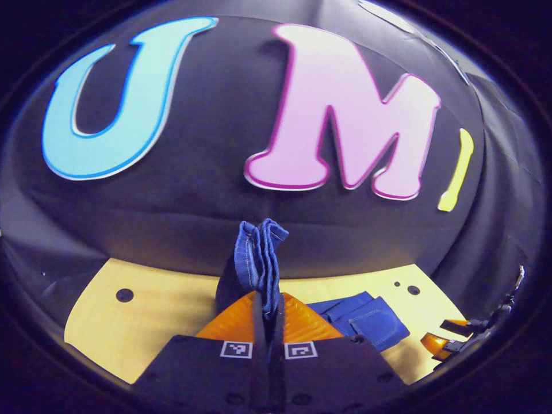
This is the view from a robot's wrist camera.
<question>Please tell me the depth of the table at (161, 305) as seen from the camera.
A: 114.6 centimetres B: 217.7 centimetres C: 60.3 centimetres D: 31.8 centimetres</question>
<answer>D</answer>
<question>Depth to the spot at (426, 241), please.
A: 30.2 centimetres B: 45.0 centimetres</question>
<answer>B</answer>
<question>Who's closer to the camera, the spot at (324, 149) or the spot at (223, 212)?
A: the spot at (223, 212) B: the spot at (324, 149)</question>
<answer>B</answer>
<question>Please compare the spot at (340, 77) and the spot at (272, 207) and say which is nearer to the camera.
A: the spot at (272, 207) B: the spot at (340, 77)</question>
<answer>B</answer>
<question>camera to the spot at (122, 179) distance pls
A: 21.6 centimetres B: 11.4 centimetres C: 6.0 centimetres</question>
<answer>A</answer>
